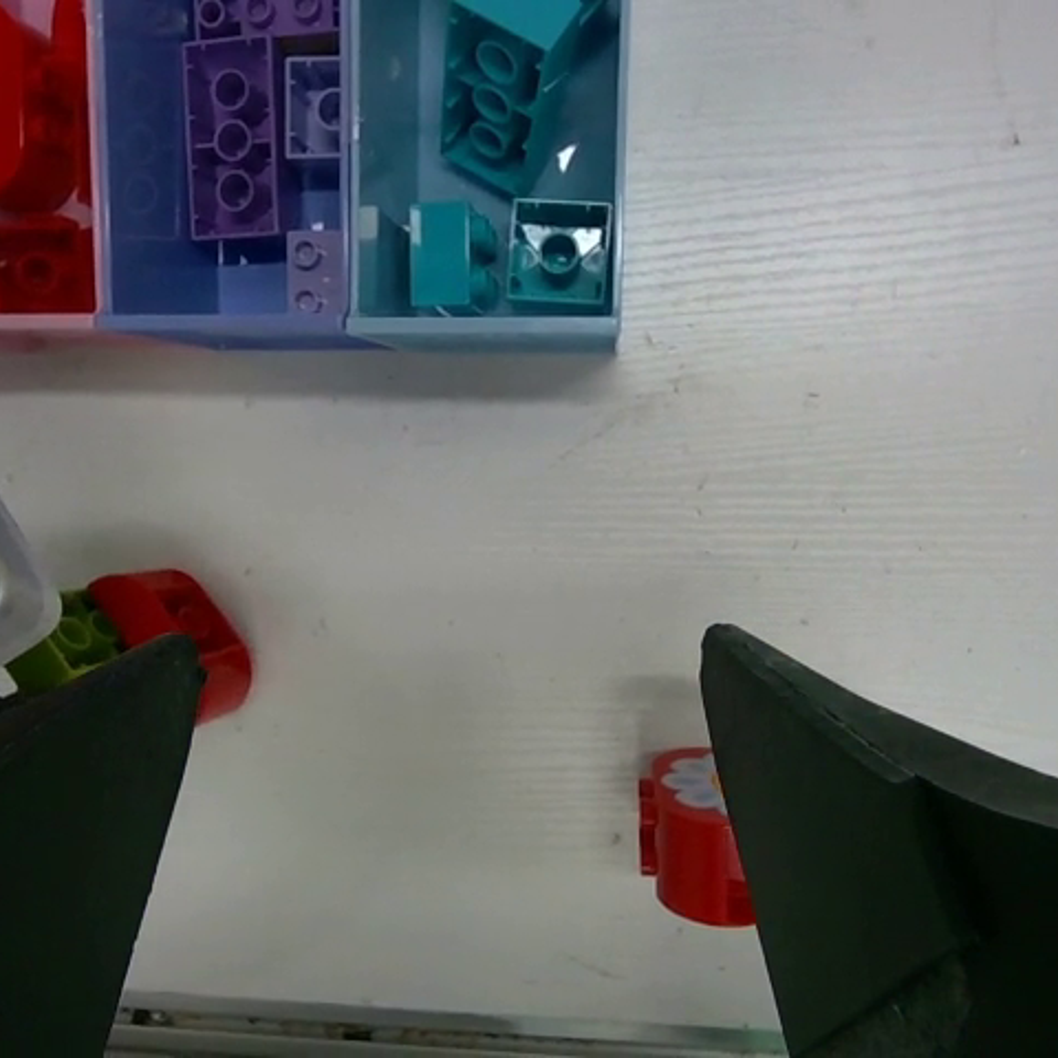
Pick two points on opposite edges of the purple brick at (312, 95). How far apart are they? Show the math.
Actual size ≈ 3.3 cm
Endpoints: (312, 58), (312, 162)
Size in the image = 162 - 58 = 104 px
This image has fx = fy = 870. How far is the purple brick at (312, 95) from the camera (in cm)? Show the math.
Distance = focal length · actual size / size in the image = 870 · 3.3 / 104 = 27.6 cm
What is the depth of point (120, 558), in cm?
33.7
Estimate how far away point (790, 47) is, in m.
0.279
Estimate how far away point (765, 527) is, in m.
0.298
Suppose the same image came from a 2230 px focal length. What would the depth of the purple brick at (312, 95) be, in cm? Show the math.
Distance = focal length · actual size / size in the image = 2230 · 3.3 / 104 = 70.8 cm
